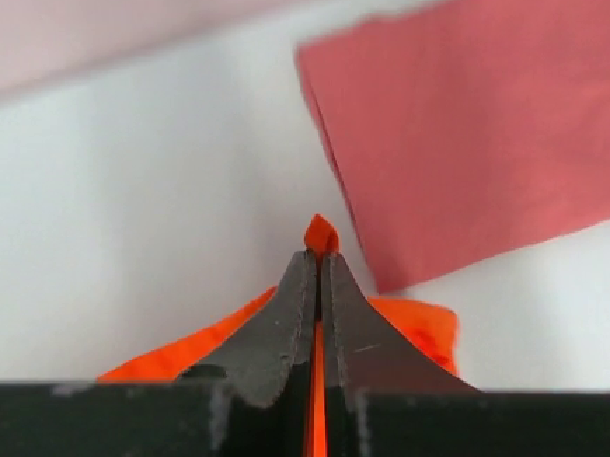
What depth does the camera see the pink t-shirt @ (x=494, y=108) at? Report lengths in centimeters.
46.4
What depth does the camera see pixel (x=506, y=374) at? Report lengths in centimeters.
44.5
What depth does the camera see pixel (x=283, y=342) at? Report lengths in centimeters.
8.5
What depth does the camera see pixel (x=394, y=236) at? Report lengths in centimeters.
47.3
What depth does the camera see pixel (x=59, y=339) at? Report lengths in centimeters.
50.3
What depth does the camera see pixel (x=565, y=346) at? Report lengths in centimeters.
44.6
